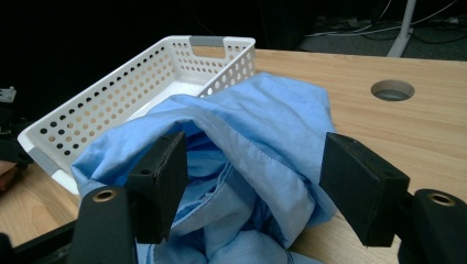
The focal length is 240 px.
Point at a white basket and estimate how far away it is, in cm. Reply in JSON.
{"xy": [165, 72], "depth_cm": 46.8}
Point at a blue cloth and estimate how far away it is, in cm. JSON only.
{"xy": [257, 125], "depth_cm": 16.0}
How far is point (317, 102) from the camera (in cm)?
19.7
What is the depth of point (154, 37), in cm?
132.5
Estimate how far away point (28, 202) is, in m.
0.340
